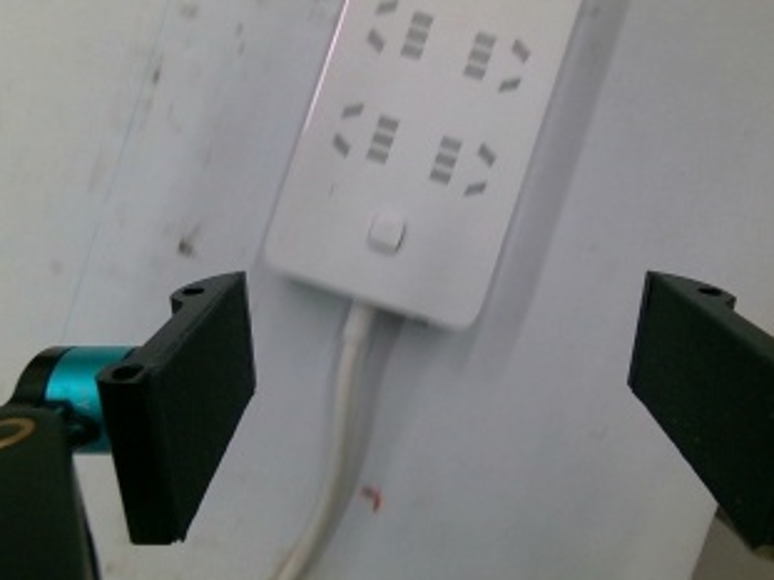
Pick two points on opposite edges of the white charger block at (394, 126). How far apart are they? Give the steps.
Physical size ~ 8.4 cm
Edge pixels: (314, 100), (524, 168)
Size in pixels = sqrt((524 - 314)**2 + (168 - 100)**2) = 221 px
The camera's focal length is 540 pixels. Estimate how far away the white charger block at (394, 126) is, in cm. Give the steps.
Distance from the camera = focal length * physical size / size in pixels = 540 * 8.4 / 221 = 20.5 cm
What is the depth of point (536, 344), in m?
0.235
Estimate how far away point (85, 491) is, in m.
0.237
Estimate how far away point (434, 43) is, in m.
0.205
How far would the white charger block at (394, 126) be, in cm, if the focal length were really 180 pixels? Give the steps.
Distance from the camera = focal length * physical size / size in pixels = 180 * 8.4 / 221 = 6.8 cm
